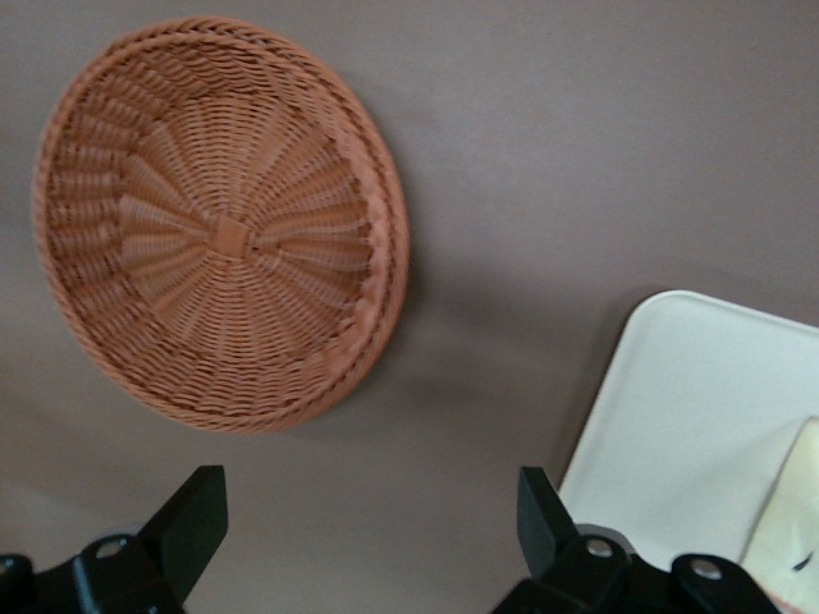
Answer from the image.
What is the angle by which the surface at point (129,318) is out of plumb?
approx. 36 degrees
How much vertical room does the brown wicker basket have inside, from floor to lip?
approx. 44 mm
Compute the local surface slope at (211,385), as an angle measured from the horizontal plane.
approx. 55 degrees
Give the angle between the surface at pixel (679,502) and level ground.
approx. 0 degrees
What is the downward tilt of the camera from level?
approx. 74 degrees
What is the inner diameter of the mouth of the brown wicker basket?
approx. 272 mm
